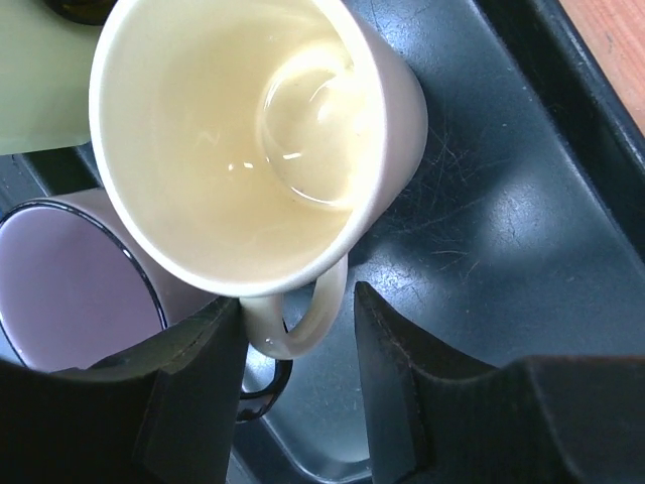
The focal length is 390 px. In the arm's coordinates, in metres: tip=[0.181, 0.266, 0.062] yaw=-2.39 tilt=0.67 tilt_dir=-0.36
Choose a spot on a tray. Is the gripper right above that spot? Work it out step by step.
Tray: pixel (509, 249)
Going straight down, the gripper lands at: (302, 291)
Gap right in the picture ≈ 0.076 m
Gap up in the picture ≈ 0.011 m
Picture right, in the arm's axes = (cos(yaw), sin(yaw)) = (cos(-2.39), sin(-2.39)) = (-0.731, -0.683)
Picture up, in the arm's axes = (-sin(yaw), cos(yaw)) = (0.683, -0.731)
Move = gap right × picture right + gap up × picture up = 0.076 × (-0.731, -0.683) + 0.011 × (0.683, -0.731) = (-0.048, -0.060) m
New position = tip + move = (0.181, 0.266) + (-0.048, -0.060) = (0.133, 0.206) m
Length of the move = √((-0.048)² + (-0.060)²) = 0.077 m
Lined up (within 0.02 m)? 0.077 ≥ 0.02, so no
